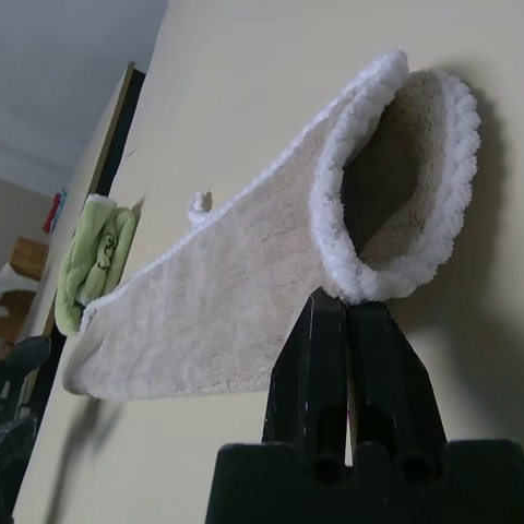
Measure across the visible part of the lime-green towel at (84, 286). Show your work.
Physical size ≈ 17.4 cm
Opposite edges: (67, 334), (116, 204)
Size in pixels = √((116 - 67)² + (334 - 204)²) = 139 px
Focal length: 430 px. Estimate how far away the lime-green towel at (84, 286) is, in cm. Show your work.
Depth = focal length × physical size / size in pixels = 430 × 17.4 / 139 = 53.8 cm
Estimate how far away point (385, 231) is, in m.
0.142
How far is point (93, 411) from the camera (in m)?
0.467
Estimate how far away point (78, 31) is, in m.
1.601
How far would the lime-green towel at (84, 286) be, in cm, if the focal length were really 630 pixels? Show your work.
Depth = focal length × physical size / size in pixels = 630 × 17.4 / 139 = 78.9 cm
